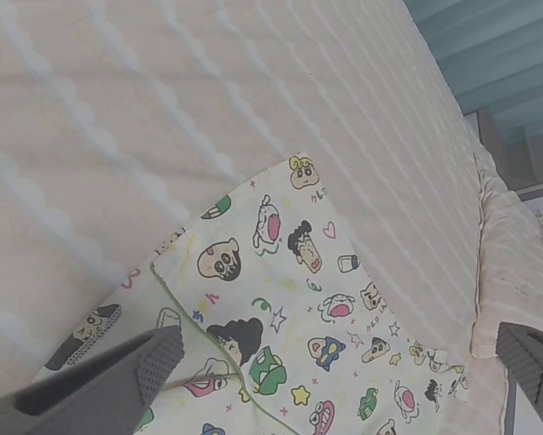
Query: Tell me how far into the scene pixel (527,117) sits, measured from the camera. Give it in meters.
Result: 1.317 meters
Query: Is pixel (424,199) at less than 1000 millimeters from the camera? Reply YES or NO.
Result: YES
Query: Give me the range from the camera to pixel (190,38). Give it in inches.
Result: 13.0 inches
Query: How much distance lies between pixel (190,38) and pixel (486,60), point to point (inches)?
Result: 56.2 inches
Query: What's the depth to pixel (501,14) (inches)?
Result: 39.3 inches
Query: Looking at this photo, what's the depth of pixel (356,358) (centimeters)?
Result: 40.7 centimeters
